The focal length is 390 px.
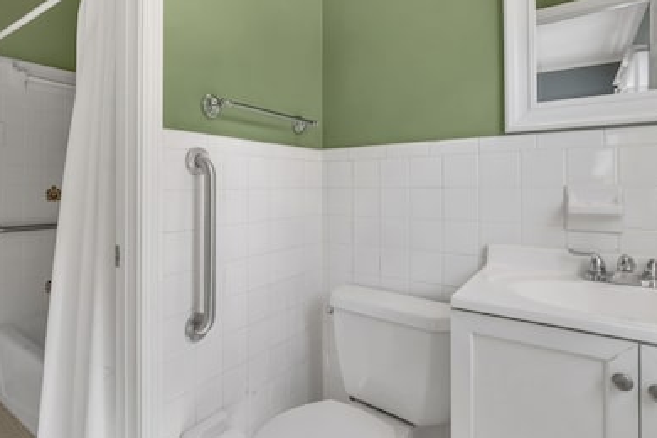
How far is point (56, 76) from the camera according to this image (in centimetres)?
212

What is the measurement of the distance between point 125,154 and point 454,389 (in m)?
1.06

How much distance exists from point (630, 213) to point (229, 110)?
48.7 inches

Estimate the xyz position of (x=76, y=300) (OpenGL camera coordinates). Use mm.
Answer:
(-818, -261, -1169)

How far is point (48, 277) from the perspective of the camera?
2222mm

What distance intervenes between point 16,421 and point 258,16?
217cm

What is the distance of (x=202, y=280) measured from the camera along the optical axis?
3.71 ft

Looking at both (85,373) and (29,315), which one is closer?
(85,373)

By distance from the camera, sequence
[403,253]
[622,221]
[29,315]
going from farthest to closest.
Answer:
[29,315], [403,253], [622,221]

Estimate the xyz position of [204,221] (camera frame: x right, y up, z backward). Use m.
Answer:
(-0.37, 0.00, -1.10)

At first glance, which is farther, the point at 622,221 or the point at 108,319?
the point at 622,221

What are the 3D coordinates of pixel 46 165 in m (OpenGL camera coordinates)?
(-1.75, 0.33, -2.13)

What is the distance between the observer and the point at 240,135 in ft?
4.30

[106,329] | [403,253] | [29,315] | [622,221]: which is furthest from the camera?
[29,315]

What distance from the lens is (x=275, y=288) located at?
1.51 metres

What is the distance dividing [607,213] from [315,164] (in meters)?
0.98

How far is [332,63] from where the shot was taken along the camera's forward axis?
1709mm

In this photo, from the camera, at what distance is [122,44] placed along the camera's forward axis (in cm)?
98

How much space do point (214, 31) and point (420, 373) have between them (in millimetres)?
1262

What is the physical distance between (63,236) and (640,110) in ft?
5.77

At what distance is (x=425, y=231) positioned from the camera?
1.55m

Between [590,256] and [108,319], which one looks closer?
[108,319]

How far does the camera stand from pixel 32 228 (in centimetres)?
209
